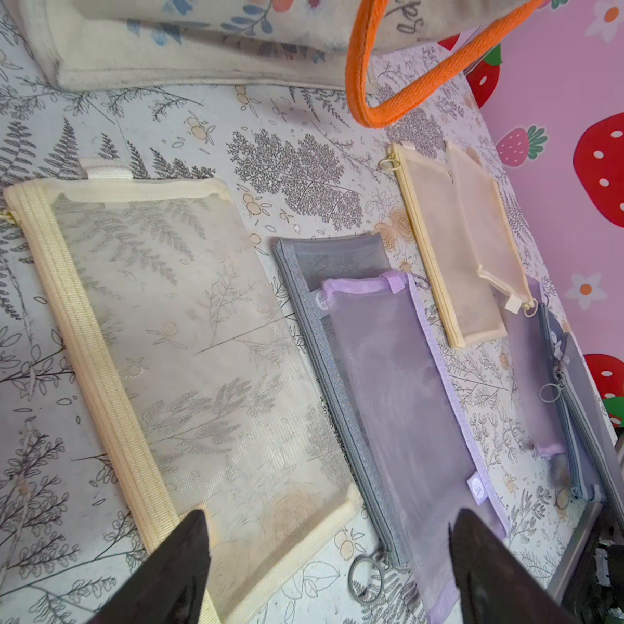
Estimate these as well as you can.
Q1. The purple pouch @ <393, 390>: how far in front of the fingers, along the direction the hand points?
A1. Approximately 0.17 metres.

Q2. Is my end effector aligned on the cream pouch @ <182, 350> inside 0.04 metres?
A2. nope

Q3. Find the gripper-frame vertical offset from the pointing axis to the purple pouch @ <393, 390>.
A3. The gripper should go 0.08 metres down.

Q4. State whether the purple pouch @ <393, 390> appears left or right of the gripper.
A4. It's right for the purple pouch @ <393, 390>.

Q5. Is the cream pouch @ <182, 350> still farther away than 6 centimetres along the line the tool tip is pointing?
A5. yep

